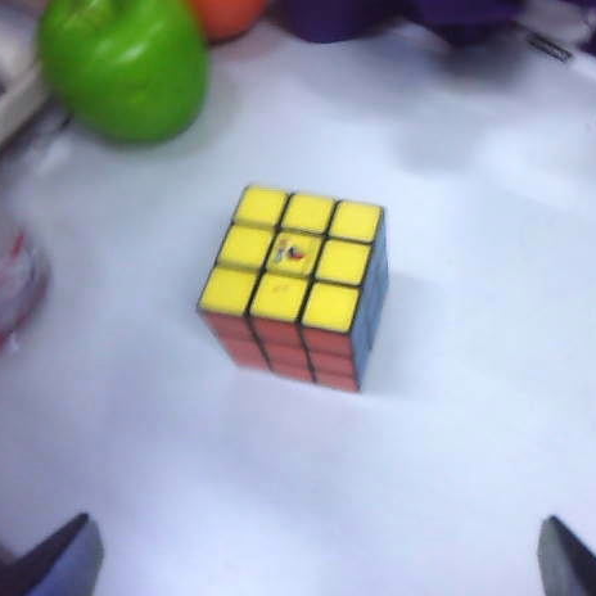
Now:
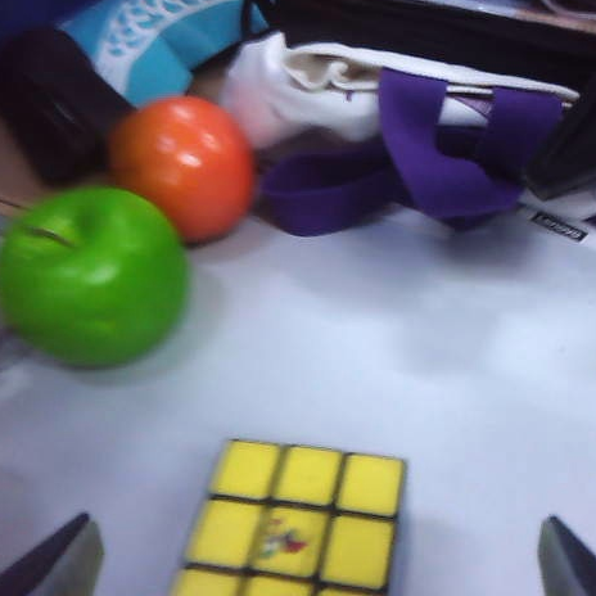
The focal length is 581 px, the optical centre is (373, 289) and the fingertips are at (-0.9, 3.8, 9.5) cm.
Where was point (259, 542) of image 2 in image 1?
[271, 253]
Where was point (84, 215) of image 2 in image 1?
out of view
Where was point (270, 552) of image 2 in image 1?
[279, 259]
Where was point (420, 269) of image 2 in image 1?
[419, 80]
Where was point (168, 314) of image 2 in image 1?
[192, 98]
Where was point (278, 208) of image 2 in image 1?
[290, 12]
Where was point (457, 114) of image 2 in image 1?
out of view
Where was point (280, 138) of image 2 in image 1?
out of view
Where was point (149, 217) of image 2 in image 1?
[174, 0]
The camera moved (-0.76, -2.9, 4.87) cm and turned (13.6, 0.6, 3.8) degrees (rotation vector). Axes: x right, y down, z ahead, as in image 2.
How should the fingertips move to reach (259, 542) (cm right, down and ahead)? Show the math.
In image 1: (271, 253)
Lens distortion: small
With the camera's turn undone = (271, 253) rotated by (-13.6, -0.6, -3.8) degrees = (266, 399)
Disparity in y = 399 - 542 = -143 px
Pixels from centre = 399 - 289 = 110 px
Depth = (focal length * move down - pixels from centre * move ahead) / disparity = (581 * (-2.9) - 110 * 4.87) / (-143) = (-1684.9 - 535.7) / (-143) = -2220.6 / (-143) = 15.5 cm
Right of the camera = (x - centre x) * depth / focal length = (259 - 373) * 15.5 / 581 = -3.0 cm
Down from the camera = (y - centre y) * depth / focal length = (542 - 289) * 15.5 / 581 = 6.7 cm
From the fingertips = (right, down, depth) - fingertips = (-3.0, 6.7, 15.5) - (-0.9, 3.8, 9.5) = (-2.1, 2.9, 6.0) cm
If I closed now, would that point be between the fingertips? no
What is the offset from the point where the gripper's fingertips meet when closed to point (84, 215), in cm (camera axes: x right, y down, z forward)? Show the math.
In image 1: out of view, so can't triangulate
Depth: about 24.5 cm
Right of the camera = (x - centre x) * depth / focal length = (84 - 373) * 24.5 / 581 = -12.2 cm
Down from the camera = (y - centre y) * depth / focal length = (215 - 289) * 24.5 / 581 = -3.1 cm
From the fingertips = (right, down, depth) - fingertips = (-12.2, -3.1, 24.5) - (-0.9, 3.8, 9.5) = (-11.3, -6.9, 15.0) cm
If I closed now, would that point be between the fingertips? no
